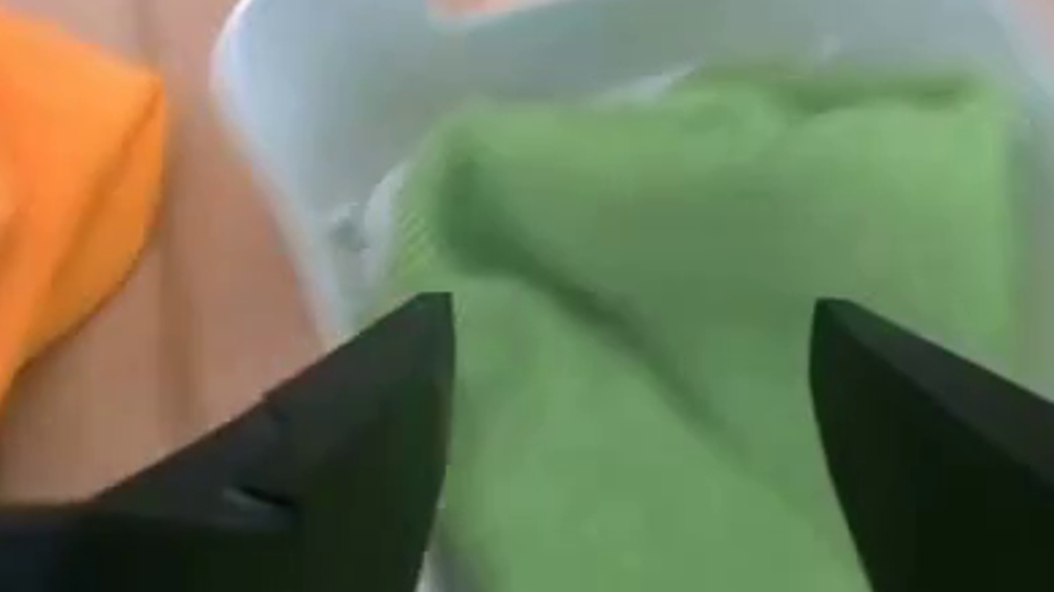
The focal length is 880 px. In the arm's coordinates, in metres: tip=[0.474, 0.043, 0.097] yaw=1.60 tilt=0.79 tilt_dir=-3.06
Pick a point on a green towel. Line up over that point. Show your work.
Green towel: at (636, 231)
Going straight down, the gripper lands at: (633, 403)
Offset right in the picture ~ 0.002 m
Offset up in the picture ~ 0.028 m
Picture right, in the arm's axes = (cos(yaw), sin(yaw)) = (cos(1.60), sin(1.60)) = (-0.029, 1.000)
Picture up, in the arm's axes = (-sin(yaw), cos(yaw)) = (-1.000, -0.029)
Move = offset right * picture right + offset up * picture up = 0.002 * (-0.029, 1.000) + 0.028 * (-1.000, -0.029) = (-0.028, 0.001) m
New position = tip + move = (0.474, 0.043) + (-0.028, 0.001) = (0.446, 0.044) m
Length of the move = sqrt((-0.028)**2 + 0.001**2) = 0.028 m
Lined up before moving (within 0.02 m)? 0.028 >= 0.02, so no
